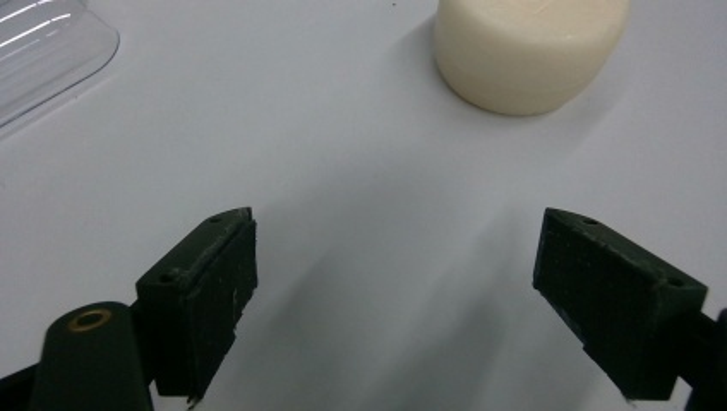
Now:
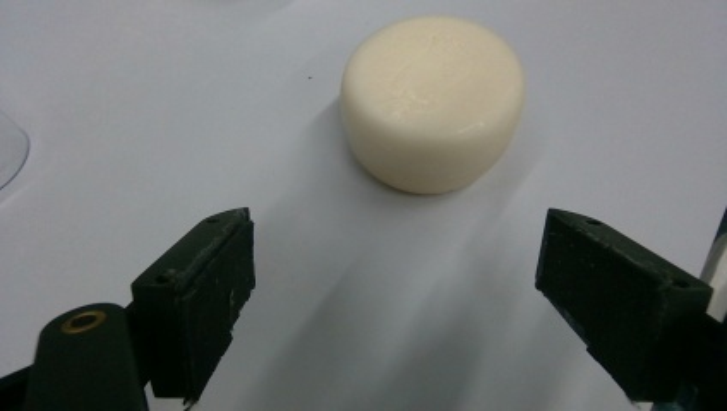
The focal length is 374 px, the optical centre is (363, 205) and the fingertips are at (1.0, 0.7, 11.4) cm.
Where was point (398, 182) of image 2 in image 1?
[484, 96]
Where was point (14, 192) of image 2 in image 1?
[101, 80]
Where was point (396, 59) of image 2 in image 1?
out of view
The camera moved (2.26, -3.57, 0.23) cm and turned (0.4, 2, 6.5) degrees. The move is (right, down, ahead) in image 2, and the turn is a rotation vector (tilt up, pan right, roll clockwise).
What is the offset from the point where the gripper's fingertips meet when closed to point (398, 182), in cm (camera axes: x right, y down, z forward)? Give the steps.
In image 1: (484, 96)
Lens distortion: small
Corrected for the turn = (484, 96) rotated by (-0.4, -2, -6.5) degrees = (457, 88)
Parallax in y = 88 - 182 = -94 px
Pixels from centre = 88 - 205 = -117 px
Depth = (focal length * move down - pixels from centre * move ahead) / parallax = (374 * (-3.57) - (-117) * 0.23) / (-94) = (-1335.18 - (-26.91)) / (-94) = -1308.27 / (-94) = 13.9 cm
Right of the camera = (x - centre x) * depth / focal length = (398 - 363) * 13.9 / 374 = 1.3 cm
Down from the camera = (y - centre y) * depth / focal length = (182 - 205) * 13.9 / 374 = -0.9 cm
Offset = (right, down, depth) - fingertips = (1.3, -0.9, 13.9) - (1.0, 0.7, 11.4) = (0.3, -1.6, 2.5) cm
Would the fingertips close on that exact spot? no
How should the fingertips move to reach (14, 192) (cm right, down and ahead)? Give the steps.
In image 1: (101, 80)
Lens distortion: small
Corrected for the turn = (101, 80) rotated by (-0.4, -2, -6.5) degrees = (69, 112)
Parallax in y = 112 - 192 = -80 px
Pixels from centre = 112 - 205 = -93 px
Depth = (focal length * move down - pixels from centre * move ahead) / parallax = (374 * (-3.57) - (-93) * 0.23) / (-80) = (-1335.18 - (-21.39)) / (-80) = -1313.79 / (-80) = 16.4 cm
Right of the camera ~ -15.5 cm
Down from the camera ~ -0.6 cm
Offset = (right, down, depth) - fingertips = (-15.5, -0.6, 16.4) - (1.0, 0.7, 11.4) = (-16.5, -1.3, 5.0) cm
Would the fingertips close on that exact spot? no
